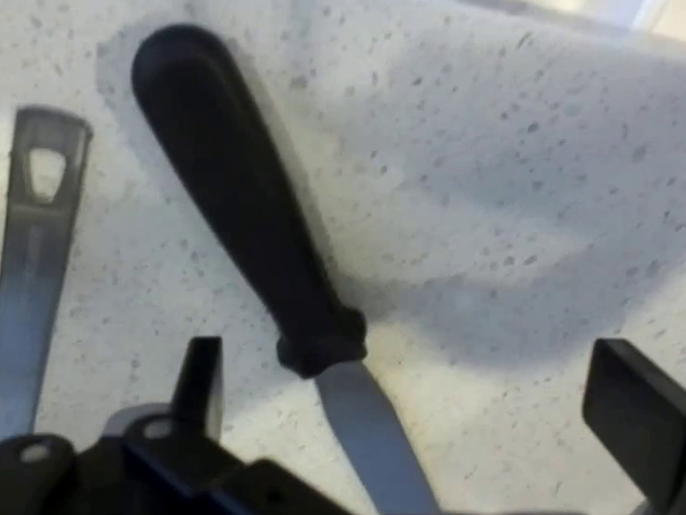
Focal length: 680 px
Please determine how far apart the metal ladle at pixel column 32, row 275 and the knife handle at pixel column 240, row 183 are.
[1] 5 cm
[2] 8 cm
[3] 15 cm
2
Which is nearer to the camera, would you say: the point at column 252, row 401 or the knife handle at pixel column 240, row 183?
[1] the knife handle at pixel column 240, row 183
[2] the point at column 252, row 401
1
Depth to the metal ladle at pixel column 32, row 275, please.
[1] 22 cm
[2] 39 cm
1
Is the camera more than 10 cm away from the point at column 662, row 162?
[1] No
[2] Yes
2
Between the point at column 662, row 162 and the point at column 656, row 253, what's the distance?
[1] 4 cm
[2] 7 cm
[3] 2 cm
1
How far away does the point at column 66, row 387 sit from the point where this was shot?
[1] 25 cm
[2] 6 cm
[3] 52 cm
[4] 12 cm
1
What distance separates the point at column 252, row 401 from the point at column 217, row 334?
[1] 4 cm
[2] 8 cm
1
